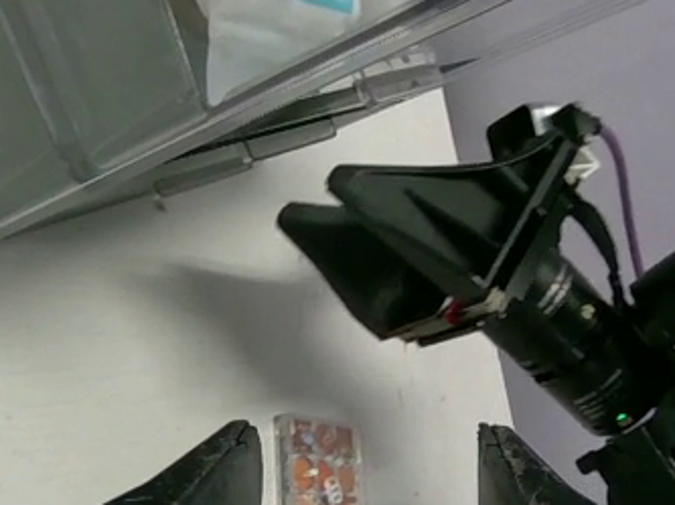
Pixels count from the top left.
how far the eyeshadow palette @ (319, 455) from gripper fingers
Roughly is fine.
around 32 centimeters

